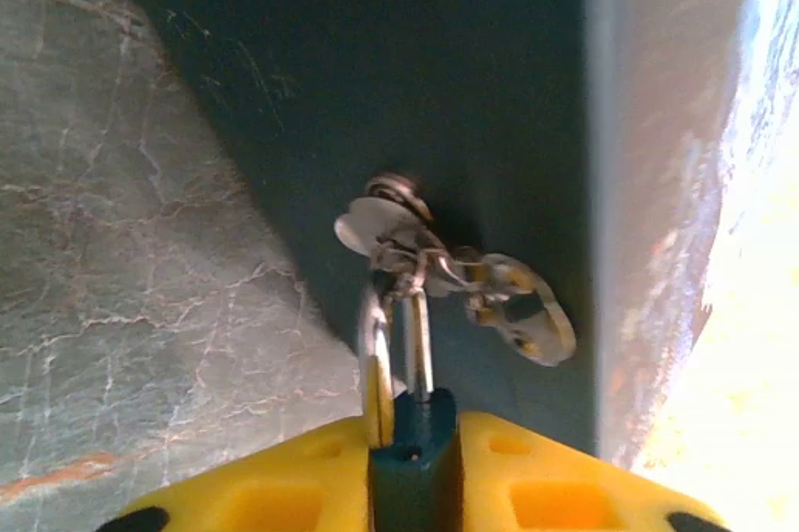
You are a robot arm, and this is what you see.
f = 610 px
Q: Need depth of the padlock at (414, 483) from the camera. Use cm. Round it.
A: about 7cm
